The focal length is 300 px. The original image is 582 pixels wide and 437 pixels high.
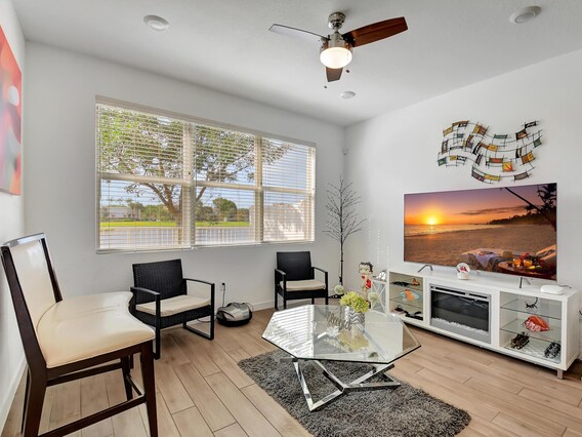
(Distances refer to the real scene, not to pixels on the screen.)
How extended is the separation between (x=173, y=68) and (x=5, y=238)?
209cm

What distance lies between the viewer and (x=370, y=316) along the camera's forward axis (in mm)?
2622

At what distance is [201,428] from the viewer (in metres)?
1.80

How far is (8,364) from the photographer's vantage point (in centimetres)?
204

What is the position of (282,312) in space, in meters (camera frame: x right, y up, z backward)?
(-0.07, -0.86, -2.77)

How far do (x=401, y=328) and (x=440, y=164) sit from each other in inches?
85.7

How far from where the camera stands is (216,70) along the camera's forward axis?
124 inches

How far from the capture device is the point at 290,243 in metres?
4.35

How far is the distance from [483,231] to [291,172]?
255 centimetres

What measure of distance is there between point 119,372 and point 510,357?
341cm

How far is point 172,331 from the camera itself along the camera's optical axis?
3.31 metres

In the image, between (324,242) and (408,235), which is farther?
(324,242)

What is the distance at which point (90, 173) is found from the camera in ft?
9.77

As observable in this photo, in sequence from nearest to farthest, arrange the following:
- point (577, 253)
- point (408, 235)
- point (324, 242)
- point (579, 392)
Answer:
1. point (579, 392)
2. point (577, 253)
3. point (408, 235)
4. point (324, 242)

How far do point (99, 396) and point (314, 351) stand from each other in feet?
5.04

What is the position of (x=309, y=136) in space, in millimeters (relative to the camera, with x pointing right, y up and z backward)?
(296, 1235, -4550)

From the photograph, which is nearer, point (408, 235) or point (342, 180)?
point (408, 235)

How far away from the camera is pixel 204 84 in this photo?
3503mm

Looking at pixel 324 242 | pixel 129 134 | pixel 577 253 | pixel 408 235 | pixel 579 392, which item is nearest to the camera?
pixel 579 392

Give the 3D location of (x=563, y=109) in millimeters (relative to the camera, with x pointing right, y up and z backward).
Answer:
(2490, 997, -2636)

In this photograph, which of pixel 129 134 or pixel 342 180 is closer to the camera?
pixel 129 134

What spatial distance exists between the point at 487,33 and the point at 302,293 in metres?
3.12

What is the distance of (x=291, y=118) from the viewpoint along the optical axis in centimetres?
434
